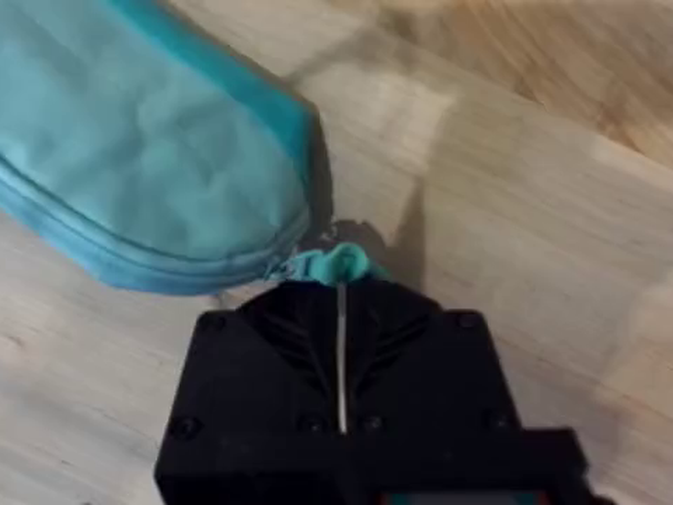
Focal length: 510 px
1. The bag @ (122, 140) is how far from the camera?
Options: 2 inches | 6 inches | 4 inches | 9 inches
6 inches
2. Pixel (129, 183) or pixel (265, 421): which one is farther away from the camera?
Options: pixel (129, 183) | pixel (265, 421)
pixel (129, 183)
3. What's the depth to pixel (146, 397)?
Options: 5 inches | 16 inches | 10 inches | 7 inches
10 inches
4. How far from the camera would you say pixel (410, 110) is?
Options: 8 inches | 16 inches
8 inches
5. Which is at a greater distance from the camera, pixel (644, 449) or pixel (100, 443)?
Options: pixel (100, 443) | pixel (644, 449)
pixel (100, 443)
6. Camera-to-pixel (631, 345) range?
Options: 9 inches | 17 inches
9 inches
